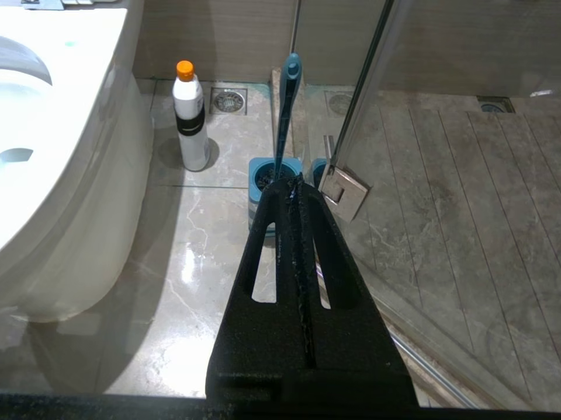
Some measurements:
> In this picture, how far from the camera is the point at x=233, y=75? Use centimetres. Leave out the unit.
95.8
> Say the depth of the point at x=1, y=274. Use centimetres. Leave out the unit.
34.3
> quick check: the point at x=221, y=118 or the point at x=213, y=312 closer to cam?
point at x=213, y=312
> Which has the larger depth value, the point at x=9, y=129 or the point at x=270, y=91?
point at x=270, y=91
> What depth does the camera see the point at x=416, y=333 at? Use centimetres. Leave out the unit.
67.6
